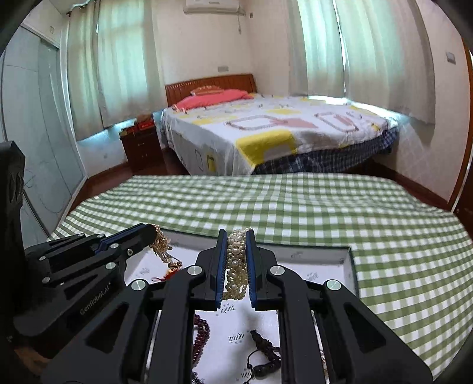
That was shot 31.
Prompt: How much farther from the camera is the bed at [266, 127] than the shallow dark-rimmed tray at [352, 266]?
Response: about 467 millimetres

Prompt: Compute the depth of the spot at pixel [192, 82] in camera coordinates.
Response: about 2120 millimetres

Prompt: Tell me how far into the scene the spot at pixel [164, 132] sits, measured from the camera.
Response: about 2075 millimetres

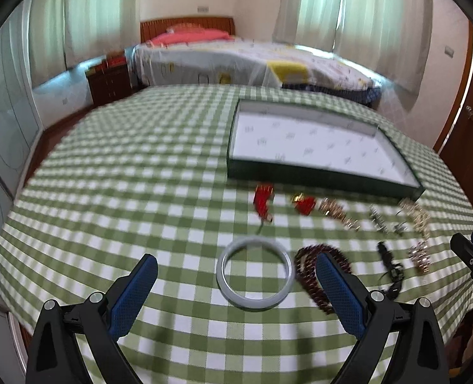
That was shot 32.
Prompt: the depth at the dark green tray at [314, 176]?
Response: about 223 millimetres

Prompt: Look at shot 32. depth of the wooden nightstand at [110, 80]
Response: about 1447 millimetres

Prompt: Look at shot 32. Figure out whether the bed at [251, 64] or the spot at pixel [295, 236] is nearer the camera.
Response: the spot at pixel [295, 236]

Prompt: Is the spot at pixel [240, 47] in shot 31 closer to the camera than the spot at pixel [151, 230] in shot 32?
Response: no

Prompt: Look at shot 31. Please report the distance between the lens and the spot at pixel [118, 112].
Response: about 1783 millimetres

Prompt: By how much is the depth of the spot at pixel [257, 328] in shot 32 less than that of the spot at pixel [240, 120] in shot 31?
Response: 678 millimetres

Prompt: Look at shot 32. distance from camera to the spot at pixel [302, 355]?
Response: about 110 millimetres

